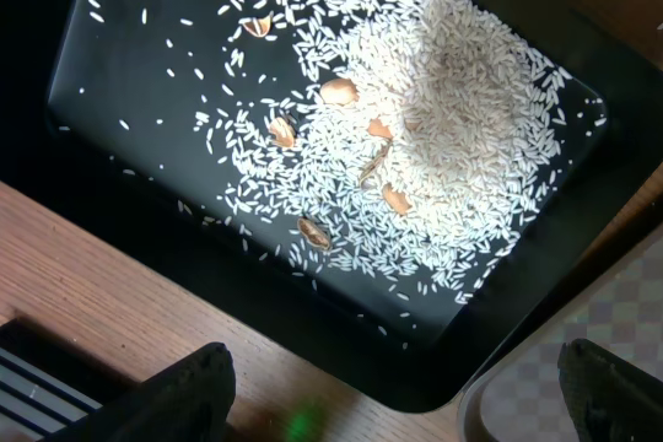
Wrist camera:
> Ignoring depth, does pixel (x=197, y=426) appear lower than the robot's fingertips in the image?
yes
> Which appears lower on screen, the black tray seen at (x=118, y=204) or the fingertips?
the fingertips
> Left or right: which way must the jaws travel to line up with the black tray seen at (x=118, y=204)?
left
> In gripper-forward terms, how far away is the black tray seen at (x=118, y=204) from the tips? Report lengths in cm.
11.7
